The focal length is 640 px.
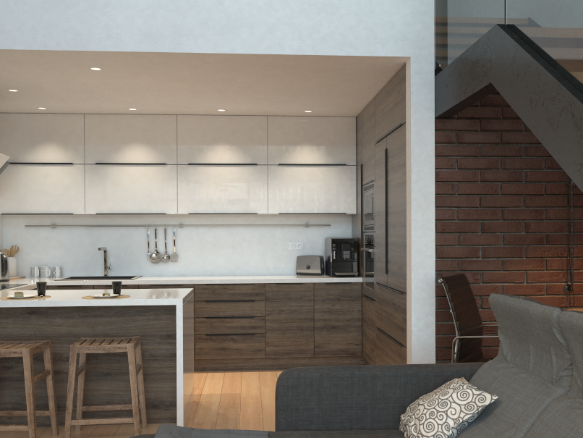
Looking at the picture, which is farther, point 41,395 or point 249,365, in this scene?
point 249,365

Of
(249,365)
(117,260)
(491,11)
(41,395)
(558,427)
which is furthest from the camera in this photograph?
(117,260)

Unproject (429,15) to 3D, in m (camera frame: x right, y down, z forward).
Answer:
(0.90, -1.32, 4.20)

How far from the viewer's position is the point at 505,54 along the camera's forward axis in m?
3.04

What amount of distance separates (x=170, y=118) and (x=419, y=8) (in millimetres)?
2803

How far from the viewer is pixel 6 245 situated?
20.7ft

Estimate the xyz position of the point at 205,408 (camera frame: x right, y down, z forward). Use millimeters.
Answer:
(-623, 1366, 4593)

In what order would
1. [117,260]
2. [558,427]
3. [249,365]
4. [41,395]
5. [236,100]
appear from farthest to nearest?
[117,260]
[249,365]
[236,100]
[41,395]
[558,427]

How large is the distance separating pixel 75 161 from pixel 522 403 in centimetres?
489

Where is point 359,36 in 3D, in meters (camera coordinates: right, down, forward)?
(0.44, -1.17, 4.17)

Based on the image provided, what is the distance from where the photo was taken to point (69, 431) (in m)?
3.78

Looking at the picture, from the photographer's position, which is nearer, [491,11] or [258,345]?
[491,11]

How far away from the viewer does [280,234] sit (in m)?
6.50

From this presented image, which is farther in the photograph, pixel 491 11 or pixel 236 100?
pixel 236 100

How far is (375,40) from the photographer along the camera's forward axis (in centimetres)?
417

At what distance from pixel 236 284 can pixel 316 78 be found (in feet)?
6.89

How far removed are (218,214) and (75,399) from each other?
244 centimetres

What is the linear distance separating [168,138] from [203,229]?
968 millimetres

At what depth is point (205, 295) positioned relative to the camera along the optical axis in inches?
231

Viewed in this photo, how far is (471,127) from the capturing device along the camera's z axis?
165 inches

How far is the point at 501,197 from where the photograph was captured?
4.21 metres

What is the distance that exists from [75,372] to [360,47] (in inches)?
106

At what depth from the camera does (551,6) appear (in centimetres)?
267
